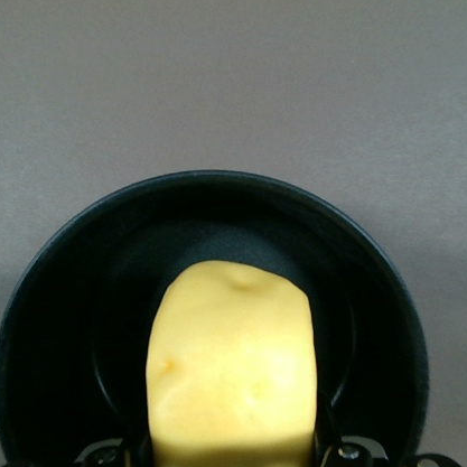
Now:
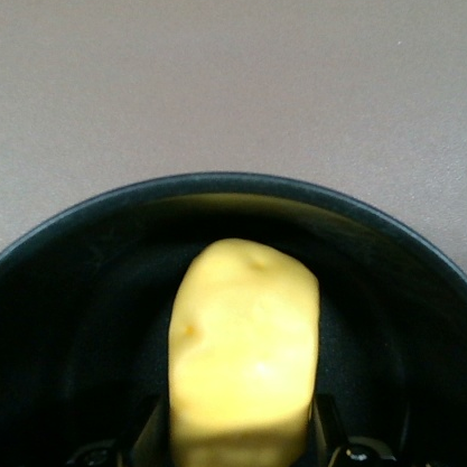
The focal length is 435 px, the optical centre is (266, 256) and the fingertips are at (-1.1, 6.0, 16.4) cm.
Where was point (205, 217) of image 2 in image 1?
[197, 200]
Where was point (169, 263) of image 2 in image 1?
[166, 241]
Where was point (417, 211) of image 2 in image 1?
[364, 194]
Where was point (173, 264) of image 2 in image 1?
[170, 241]
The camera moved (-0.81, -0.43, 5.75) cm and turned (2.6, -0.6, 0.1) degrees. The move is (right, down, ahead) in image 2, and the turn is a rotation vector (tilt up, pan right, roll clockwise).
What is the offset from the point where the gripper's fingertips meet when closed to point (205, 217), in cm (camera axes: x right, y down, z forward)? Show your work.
In image 1: (197, 200)
Lens distortion: small
Corrected for the turn = (197, 200) rotated by (-2.6, 0.6, -0.1) degrees = (202, 220)
Parallax in x = 202 - 205 = -3 px, too small to triangulate
Depth by eye ≈ 14.8 cm
Right of the camera = (x - centre x) × depth / focal length = (205 - 266) × 14.8 / 435 = -2.1 cm
Down from the camera = (y - centre y) × depth / focal length = (217 - 256) × 14.8 / 435 = -1.3 cm
From the fingertips = (right, down, depth) - fingertips = (-2.1, -1.3, 14.8) - (-1.1, 6.0, 16.4) = (-1.0, -7.3, -1.6) cm
If I closed now, would that point be between the fingertips? no
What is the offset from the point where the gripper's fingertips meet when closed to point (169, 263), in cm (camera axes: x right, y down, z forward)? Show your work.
In image 1: (166, 241)
Lens distortion: small
Corrected for the turn = (166, 241) rotated by (-2.6, 0.6, -0.1) degrees = (171, 261)
Parallax in x = 171 - 169 = 2 px, too small to triangulate
Depth by eye ≈ 17.6 cm
Right of the camera = (x - centre x) × depth / focal length = (169 - 266) × 17.6 / 435 = -3.9 cm
Down from the camera = (y - centre y) × depth / focal length = (263 - 256) × 17.6 / 435 = 0.3 cm
From the fingertips = (right, down, depth) - fingertips = (-3.9, 0.3, 17.6) - (-1.1, 6.0, 16.4) = (-2.8, -5.7, 1.2) cm
If I closed now, would that point be between the fingertips? no
